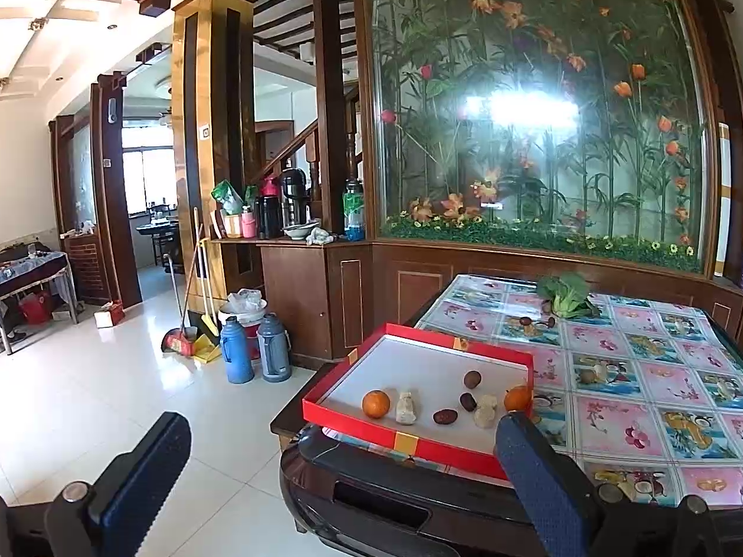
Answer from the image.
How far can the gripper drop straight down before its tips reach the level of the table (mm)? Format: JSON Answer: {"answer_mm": 197}
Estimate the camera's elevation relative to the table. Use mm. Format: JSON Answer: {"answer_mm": 277}
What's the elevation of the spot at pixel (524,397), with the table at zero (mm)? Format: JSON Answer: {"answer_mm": 27}
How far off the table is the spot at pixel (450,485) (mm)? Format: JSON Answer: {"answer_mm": 0}
